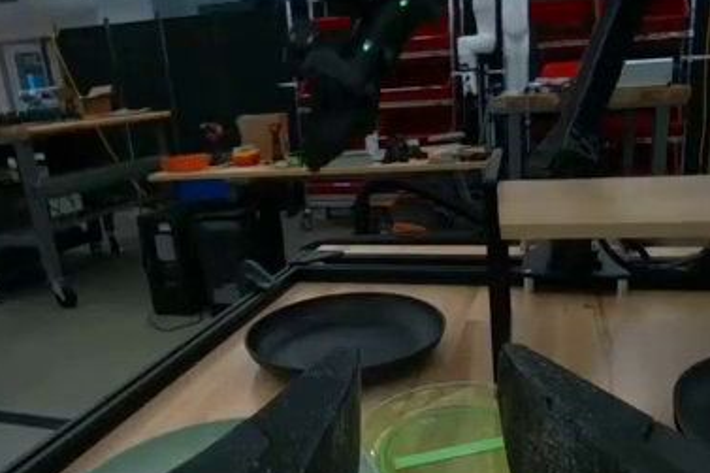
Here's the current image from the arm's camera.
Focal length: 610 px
Input: What left-right and up-down translation of the end effector aligns it with the pale mint plate at pixel column 147, row 460, leaving depth alone?
A. 172mm to the right; 205mm up
B. 172mm to the left; 205mm up
C. 172mm to the right; 205mm down
D. 172mm to the left; 205mm down
Output: D
Input: What's the along-axis gap between the gripper tips and the pale mint plate at pixel column 147, row 460?
A. 415mm
B. 246mm
Output: B
